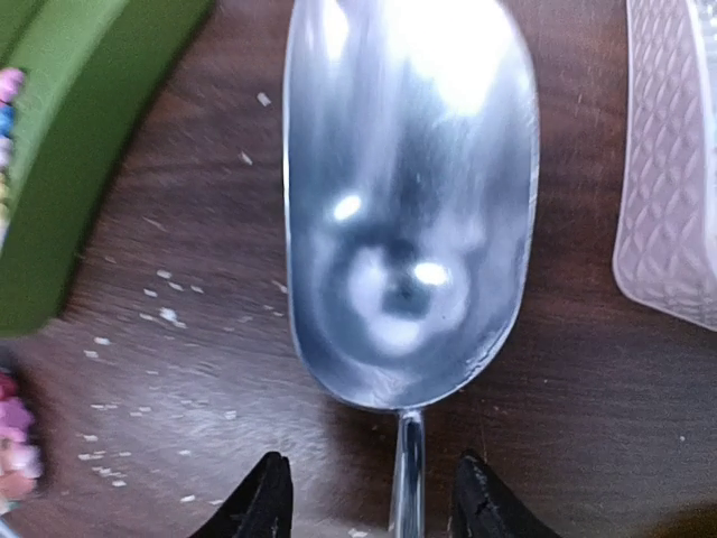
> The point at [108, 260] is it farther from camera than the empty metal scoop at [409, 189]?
yes
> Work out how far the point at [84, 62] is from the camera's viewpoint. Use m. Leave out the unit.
0.098
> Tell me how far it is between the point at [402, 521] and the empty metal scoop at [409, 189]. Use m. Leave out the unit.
0.112
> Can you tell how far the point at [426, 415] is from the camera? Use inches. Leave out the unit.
4.5
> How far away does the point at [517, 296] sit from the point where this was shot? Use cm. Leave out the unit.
11.1
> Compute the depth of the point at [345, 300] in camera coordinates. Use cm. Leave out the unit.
11.3
